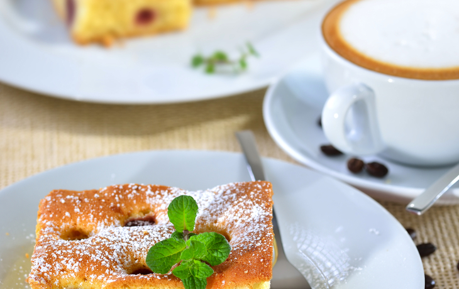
In real life, the green herb garnish at (224, 61) is about 4.7 cm long.
Comparing how far the cup handle at (353, 124) and the mint leaf at (214, 247) are from the camera, the farther is the cup handle.
The mint leaf at (214, 247) has a width of 1.4 cm.
